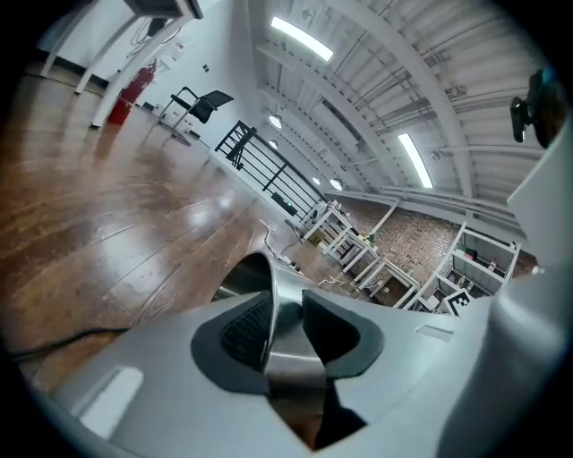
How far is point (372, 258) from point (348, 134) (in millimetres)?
3251

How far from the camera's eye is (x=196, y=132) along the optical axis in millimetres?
3014

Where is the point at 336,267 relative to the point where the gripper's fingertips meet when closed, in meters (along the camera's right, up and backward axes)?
(0.888, -0.692, -2.122)

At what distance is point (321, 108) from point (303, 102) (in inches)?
45.32

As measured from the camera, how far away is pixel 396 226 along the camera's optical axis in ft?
9.672

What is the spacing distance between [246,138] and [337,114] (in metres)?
2.497

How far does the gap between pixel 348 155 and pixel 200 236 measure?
5.302 metres

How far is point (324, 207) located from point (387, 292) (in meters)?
2.207

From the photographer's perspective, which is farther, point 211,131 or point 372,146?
point 211,131

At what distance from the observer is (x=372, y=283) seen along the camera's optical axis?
8.543ft

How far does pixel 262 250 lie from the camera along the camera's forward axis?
72.7 centimetres

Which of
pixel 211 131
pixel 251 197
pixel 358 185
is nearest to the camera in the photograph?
pixel 251 197

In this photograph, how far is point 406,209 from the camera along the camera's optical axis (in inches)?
115.09

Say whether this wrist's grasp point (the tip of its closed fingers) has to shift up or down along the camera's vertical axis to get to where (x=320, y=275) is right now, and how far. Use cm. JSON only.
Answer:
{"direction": "down", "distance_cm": 38.9}

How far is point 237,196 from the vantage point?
4.255 ft

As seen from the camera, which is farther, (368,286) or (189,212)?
(368,286)

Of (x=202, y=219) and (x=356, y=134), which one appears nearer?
(x=202, y=219)

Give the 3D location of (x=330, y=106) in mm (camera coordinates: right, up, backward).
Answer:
(1149, 3004, -2650)

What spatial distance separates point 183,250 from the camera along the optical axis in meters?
0.321

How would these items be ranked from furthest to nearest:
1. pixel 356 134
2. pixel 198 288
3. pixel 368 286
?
pixel 356 134, pixel 368 286, pixel 198 288

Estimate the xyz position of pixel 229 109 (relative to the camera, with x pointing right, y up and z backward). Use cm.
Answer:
(-175.3, 367.7, -329.4)

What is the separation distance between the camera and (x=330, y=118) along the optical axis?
279.5cm

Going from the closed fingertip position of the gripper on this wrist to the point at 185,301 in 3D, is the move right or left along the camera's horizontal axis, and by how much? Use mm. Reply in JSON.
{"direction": "left", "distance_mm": 214}

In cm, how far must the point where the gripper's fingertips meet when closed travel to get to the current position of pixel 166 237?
38.7

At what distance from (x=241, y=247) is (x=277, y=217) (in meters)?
1.510

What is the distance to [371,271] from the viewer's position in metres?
2.767

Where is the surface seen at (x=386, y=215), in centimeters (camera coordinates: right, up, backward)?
(286.6, 29.9, -330.0)
